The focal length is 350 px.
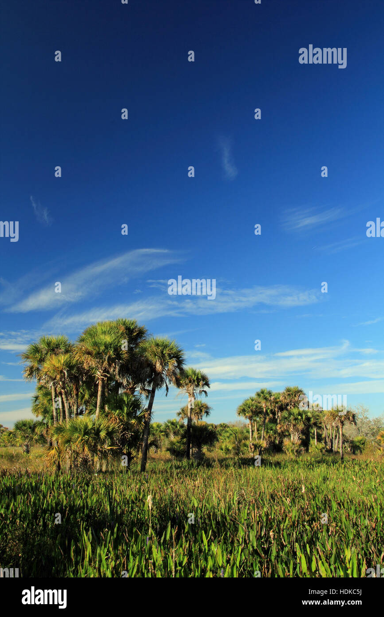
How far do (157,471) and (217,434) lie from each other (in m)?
26.8

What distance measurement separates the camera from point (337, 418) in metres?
47.3

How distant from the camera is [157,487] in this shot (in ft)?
37.3

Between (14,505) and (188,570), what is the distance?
6.22 m

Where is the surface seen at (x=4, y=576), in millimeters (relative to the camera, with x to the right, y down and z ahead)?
(-2684, 3840, 4925)

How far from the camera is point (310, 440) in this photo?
206ft

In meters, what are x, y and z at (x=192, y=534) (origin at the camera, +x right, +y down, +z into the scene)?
(0.01, 4.19, 6.38)

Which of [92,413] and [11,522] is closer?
[11,522]

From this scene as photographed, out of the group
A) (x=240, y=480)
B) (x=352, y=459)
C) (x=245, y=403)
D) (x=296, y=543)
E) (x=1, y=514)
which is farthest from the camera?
(x=245, y=403)

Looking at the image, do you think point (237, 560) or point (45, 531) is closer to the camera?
point (237, 560)

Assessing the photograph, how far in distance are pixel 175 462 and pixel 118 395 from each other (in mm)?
8057

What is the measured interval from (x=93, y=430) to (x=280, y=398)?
43655 mm

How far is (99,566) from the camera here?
183 inches

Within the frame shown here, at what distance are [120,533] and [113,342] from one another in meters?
17.3

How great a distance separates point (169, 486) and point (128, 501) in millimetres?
2509

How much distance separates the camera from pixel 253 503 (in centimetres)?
882

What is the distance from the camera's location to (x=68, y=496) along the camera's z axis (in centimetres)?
981

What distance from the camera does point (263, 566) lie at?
467 centimetres

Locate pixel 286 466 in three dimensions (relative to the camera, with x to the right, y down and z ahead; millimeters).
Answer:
(6500, 10967, 23872)

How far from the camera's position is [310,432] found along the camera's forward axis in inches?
2790

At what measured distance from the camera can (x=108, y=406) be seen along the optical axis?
2261cm
